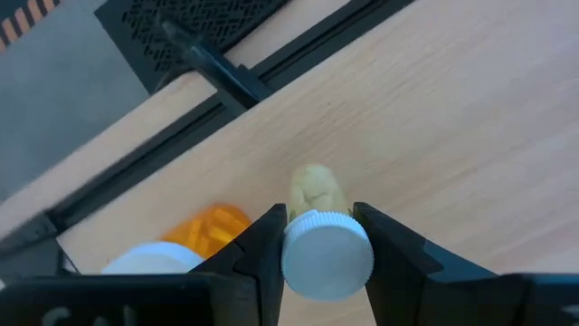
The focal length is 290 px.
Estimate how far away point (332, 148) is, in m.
0.147
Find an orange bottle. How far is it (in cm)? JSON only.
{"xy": [213, 226], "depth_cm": 15.4}
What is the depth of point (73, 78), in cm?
115.7
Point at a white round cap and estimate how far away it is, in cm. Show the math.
Pixel: (161, 257)
Edges: (118, 258), (201, 258)
Apparent span = 201 - 118 = 83 px
Real span ≈ 2.8 cm
Depth = focal length · real span / apparent span = 290 · 2.8 / 83 = 9.8 cm
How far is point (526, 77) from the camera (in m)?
0.134
